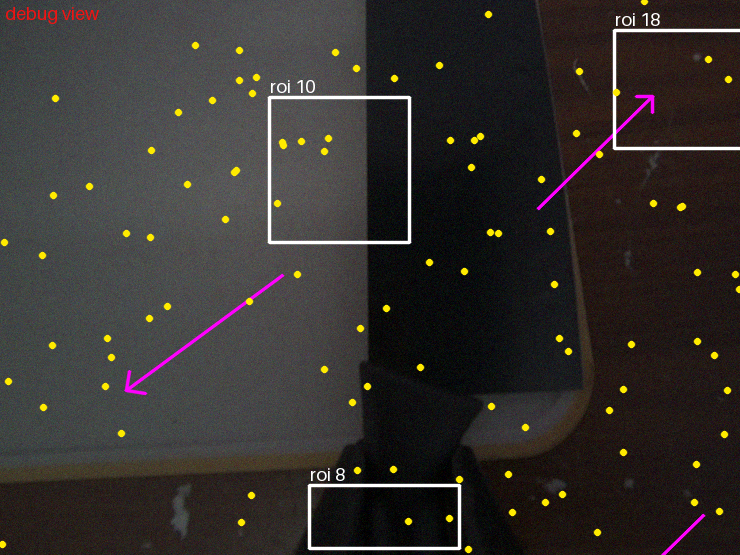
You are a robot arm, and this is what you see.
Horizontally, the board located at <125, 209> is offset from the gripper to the left.
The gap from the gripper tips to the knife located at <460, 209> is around 7.5 centimeters.
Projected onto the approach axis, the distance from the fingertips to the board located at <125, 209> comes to 5.4 centimeters.
